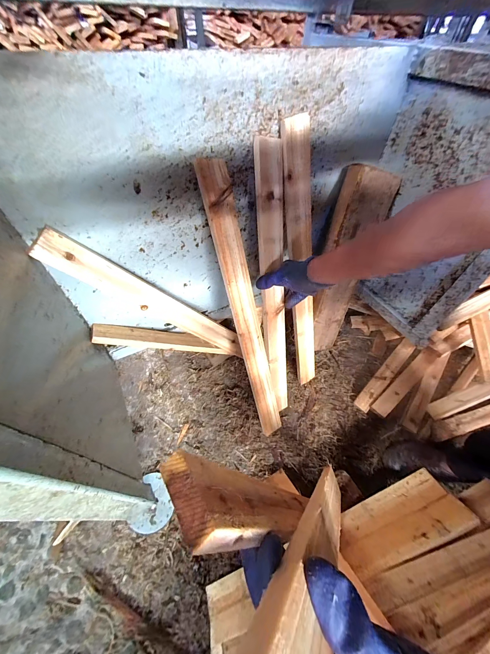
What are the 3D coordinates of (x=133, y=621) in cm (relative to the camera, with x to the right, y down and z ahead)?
(-20.4, 53.7, 44.8)

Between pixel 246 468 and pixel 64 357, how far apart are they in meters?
0.478

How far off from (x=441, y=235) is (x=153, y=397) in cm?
71.1

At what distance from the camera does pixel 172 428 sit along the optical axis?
66.1cm

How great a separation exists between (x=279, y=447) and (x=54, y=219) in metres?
0.665

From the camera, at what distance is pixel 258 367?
569 mm

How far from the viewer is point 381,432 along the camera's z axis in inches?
26.47

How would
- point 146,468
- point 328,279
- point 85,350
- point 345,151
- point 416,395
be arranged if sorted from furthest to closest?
point 416,395, point 146,468, point 345,151, point 85,350, point 328,279

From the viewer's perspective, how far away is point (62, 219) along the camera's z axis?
372 mm

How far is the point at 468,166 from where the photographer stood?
18.16 inches

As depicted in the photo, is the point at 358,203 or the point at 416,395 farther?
the point at 416,395

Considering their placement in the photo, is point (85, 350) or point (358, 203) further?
point (358, 203)

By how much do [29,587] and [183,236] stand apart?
2.404 feet

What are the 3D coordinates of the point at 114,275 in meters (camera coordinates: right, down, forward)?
(-0.229, -0.090, 0.432)

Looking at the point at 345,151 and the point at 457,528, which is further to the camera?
the point at 345,151

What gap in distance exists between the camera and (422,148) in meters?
0.517

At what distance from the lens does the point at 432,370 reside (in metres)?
0.715

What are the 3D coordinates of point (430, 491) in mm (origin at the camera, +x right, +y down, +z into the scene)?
(354, 314, 468)

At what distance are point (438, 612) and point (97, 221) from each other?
0.765 metres

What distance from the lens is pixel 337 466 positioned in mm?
606

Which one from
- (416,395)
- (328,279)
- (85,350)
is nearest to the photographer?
(328,279)

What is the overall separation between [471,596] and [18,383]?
2.073 feet

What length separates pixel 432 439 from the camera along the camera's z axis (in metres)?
0.636
